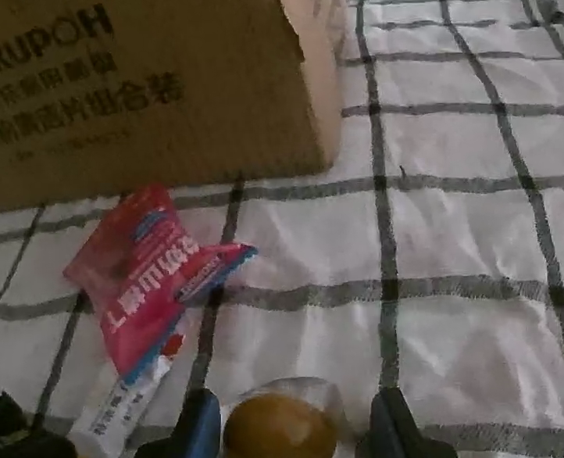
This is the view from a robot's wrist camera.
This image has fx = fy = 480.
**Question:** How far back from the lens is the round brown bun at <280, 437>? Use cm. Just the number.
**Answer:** 11.1

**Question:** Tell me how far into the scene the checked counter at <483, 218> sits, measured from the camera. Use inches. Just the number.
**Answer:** 6.3

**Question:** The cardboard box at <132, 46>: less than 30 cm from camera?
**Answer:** yes

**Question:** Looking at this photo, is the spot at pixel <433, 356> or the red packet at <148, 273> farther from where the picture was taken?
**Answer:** red packet at <148, 273>

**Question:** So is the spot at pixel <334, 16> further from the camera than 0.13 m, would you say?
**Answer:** yes

